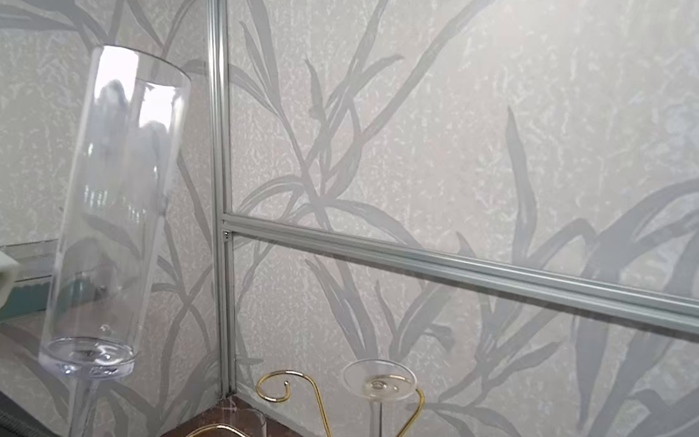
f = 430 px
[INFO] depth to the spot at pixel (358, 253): 0.73 m.
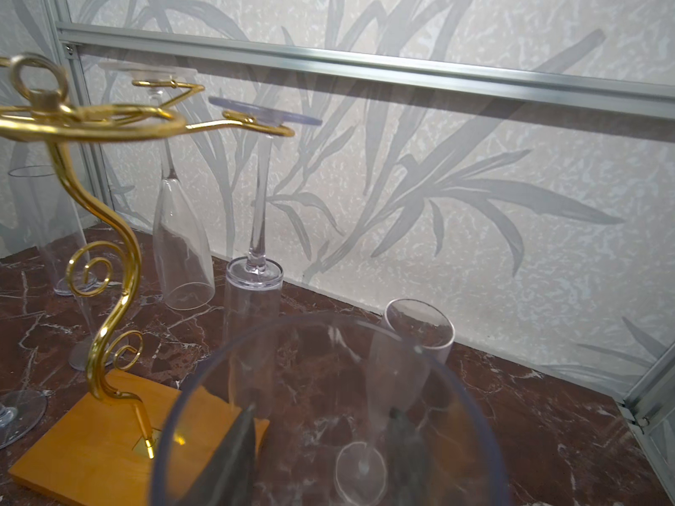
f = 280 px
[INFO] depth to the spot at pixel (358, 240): 0.57 m.
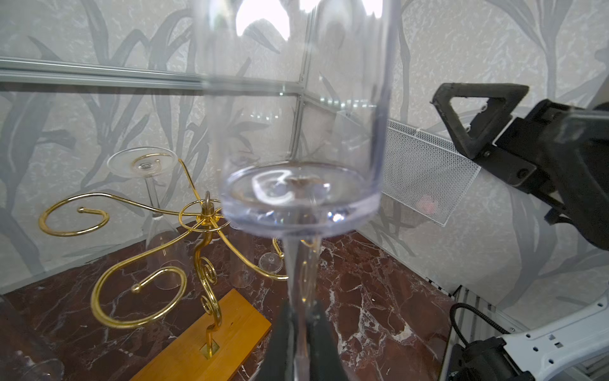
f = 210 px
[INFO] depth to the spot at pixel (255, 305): 0.50 m.
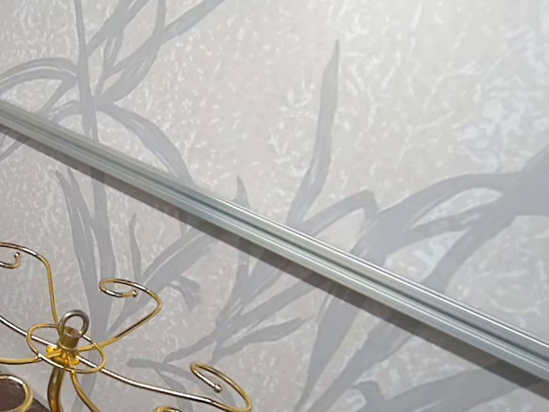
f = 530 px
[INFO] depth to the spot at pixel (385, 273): 0.65 m.
